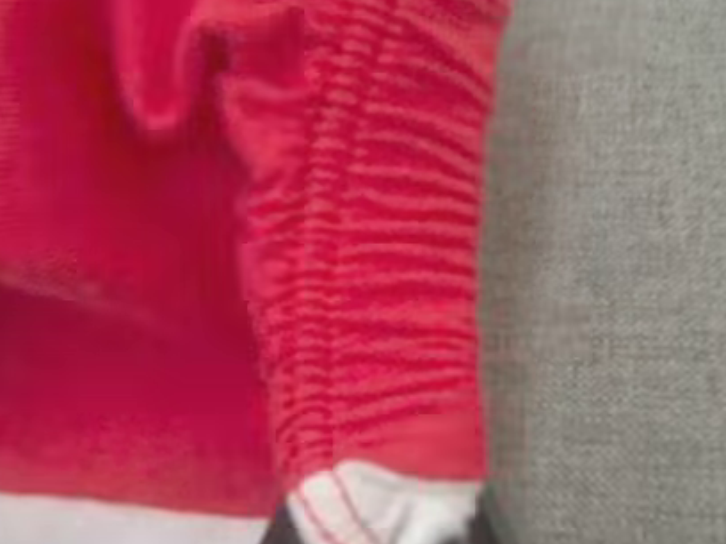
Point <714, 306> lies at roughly 11.3 cm from the camera.
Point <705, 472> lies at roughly 9.9 cm from the camera.
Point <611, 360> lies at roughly 11.2 cm from the camera.
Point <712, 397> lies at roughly 10.5 cm from the camera.
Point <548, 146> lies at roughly 14.0 cm from the camera.
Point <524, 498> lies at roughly 10.2 cm from the camera.
